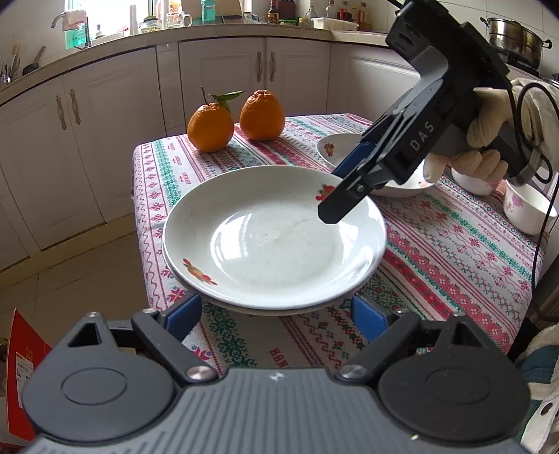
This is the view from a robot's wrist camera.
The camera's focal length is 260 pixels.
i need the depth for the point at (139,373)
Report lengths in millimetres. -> 54 mm.
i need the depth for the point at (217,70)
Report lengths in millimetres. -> 884 mm.
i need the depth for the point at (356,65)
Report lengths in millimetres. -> 985 mm.
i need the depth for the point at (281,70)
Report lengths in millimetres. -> 1023 mm.
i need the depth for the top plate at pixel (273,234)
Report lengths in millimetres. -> 229 mm.
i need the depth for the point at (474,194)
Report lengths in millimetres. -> 339 mm.
